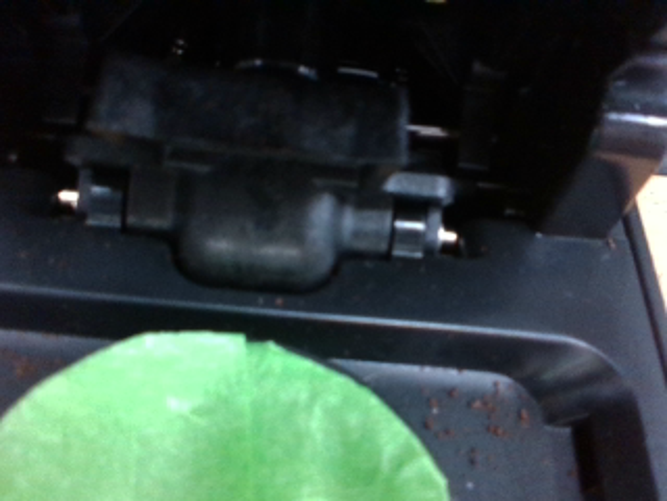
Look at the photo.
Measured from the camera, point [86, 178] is 90 mm away.
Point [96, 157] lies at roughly 85 mm from the camera.
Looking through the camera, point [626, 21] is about 74 mm away.
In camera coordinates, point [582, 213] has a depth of 94 mm.
